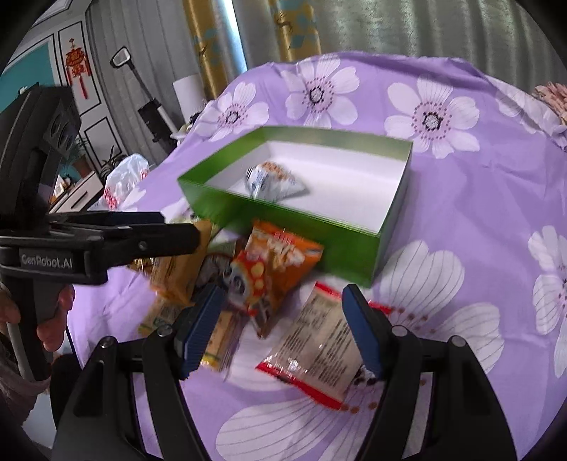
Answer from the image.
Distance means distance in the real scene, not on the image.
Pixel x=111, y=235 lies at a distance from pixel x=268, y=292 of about 4.7 inches.
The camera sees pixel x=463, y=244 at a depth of 7.2 inches.
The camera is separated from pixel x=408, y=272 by 7.2 inches.
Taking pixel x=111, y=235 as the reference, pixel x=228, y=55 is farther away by 28.8 inches.
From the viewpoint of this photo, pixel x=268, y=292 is 6.5 inches away.
